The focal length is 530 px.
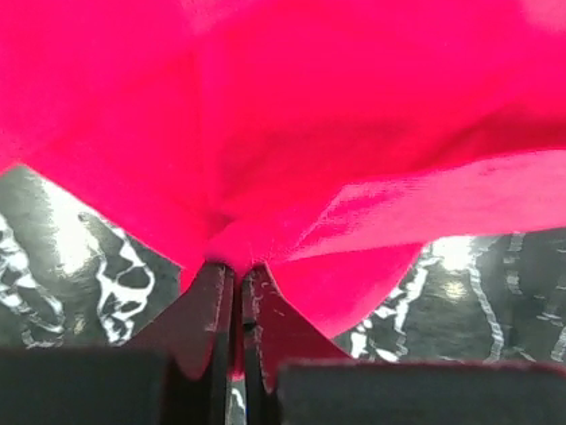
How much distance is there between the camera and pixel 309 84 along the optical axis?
22.6 centimetres

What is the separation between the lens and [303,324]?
0.094 m

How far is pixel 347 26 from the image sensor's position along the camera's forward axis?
22.1 centimetres

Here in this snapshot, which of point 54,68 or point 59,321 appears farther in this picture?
point 59,321

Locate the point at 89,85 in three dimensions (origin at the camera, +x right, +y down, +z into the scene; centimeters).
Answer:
(-8.0, -5.2, 21.0)

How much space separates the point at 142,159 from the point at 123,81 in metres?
0.035

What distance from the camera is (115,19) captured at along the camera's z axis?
0.203m

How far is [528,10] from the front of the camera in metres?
0.229

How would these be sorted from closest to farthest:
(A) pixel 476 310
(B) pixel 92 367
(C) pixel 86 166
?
(B) pixel 92 367 < (C) pixel 86 166 < (A) pixel 476 310

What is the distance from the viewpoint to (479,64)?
0.234 metres

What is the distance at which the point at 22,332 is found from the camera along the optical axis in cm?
25.2

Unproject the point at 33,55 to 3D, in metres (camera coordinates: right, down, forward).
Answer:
(-0.100, -0.063, 0.201)

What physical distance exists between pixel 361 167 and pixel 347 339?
102 mm

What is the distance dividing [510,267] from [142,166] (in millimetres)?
203

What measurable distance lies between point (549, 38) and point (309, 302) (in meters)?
0.158

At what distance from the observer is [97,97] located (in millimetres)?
213

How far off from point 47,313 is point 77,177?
74 millimetres

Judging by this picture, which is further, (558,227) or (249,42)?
(558,227)

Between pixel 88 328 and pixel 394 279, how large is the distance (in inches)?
6.03

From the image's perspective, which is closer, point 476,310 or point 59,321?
point 59,321

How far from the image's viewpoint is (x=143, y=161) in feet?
0.749

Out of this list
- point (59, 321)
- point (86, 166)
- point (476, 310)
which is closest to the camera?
point (86, 166)

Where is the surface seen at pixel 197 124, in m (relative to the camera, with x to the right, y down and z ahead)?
(-0.037, -0.038, 0.225)
